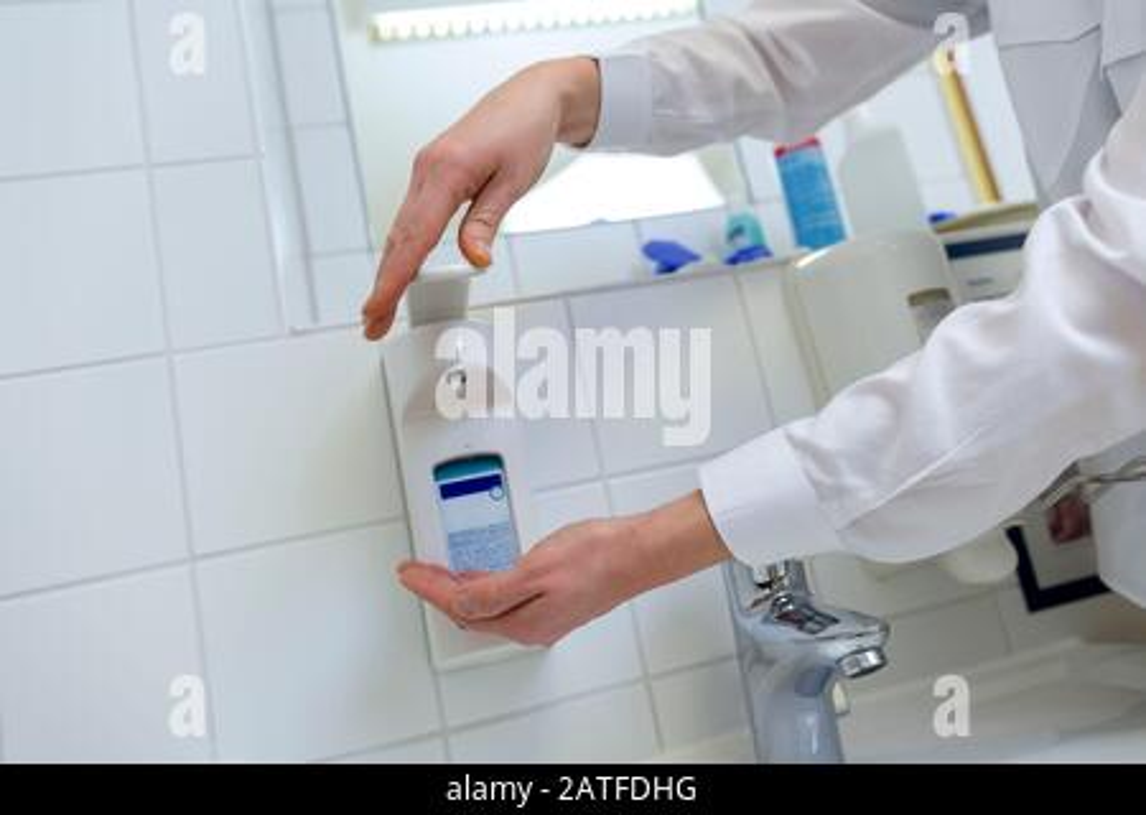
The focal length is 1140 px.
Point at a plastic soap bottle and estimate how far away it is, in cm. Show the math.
Pixel: (879, 177)
Edges: (856, 108), (895, 230)
Apparent size = √((895 − 856)² + (230 − 108)²) = 128 px
Actual size ≈ 12.1 cm
Distance = focal length × actual size ÷ apparent size = 1140 × 12.1 ÷ 128 = 107.8 cm
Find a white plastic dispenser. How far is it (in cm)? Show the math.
Pixel: (459, 452)
Edges: (439, 268), (480, 660)
Apparent size = √((480 − 439)² + (660 − 268)²) = 394 px
Actual size ≈ 29.3 cm
Distance = focal length × actual size ÷ apparent size = 1140 × 29.3 ÷ 394 = 84.8 cm
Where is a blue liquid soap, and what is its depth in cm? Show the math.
Pixel: (811, 194)
Edges: (798, 143), (823, 245)
Apparent size = √((823 − 798)² + (245 − 143)²) = 105 px
Actual size ≈ 9.6 cm
Distance = focal length × actual size ÷ apparent size = 1140 × 9.6 ÷ 105 = 104.2 cm
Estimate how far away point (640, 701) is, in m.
0.89
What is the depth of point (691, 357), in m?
0.96
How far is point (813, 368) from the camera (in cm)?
97.4
